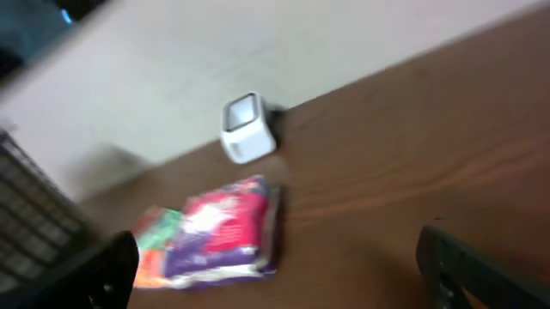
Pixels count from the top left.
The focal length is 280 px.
Work out how far left or right the barcode scanner is from the claw.
Options: right 4.6 cm | left 4.6 cm
Answer:
left 4.6 cm
how far do the fingers have to go forward to get to the barcode scanner
Options: 39.1 cm | 69.4 cm
Answer:
39.1 cm
